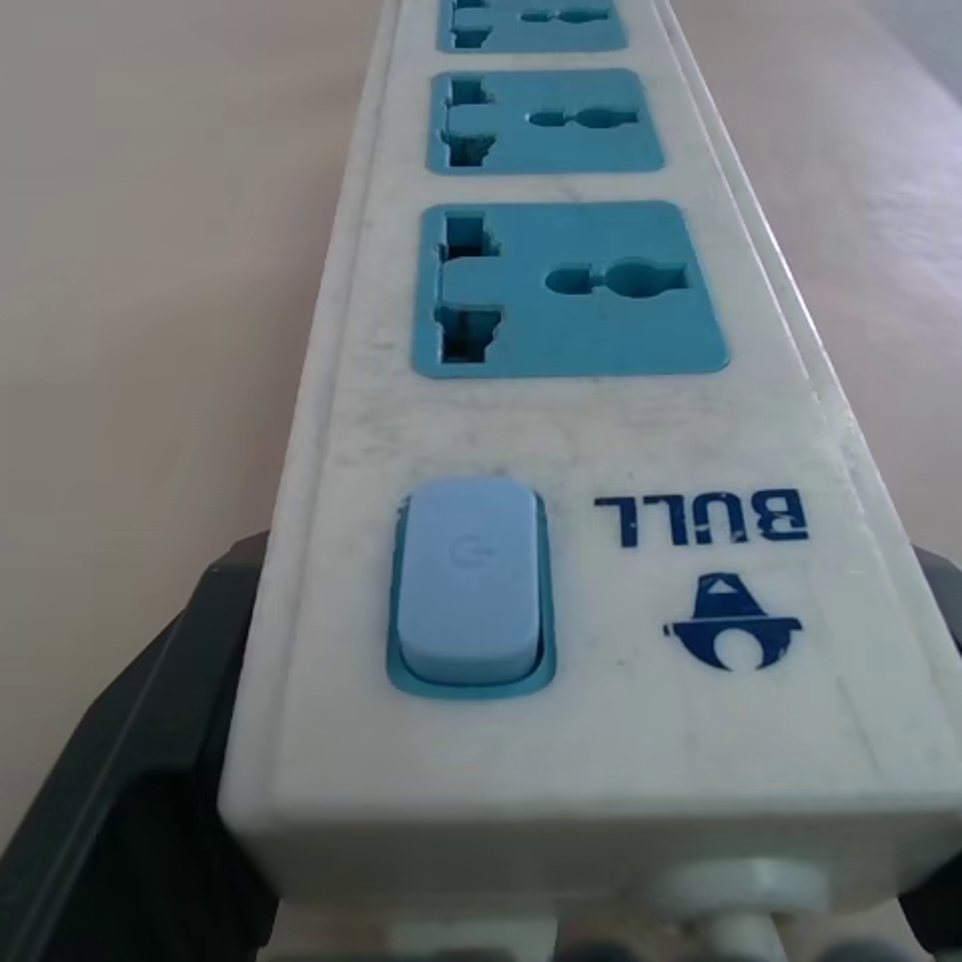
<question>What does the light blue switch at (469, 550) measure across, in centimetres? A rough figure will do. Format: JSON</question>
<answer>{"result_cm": 1}</answer>
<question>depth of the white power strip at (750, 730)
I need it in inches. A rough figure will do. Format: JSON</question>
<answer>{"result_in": 2}</answer>
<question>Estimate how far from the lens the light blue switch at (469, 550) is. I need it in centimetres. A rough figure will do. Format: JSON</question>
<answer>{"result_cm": 6}</answer>
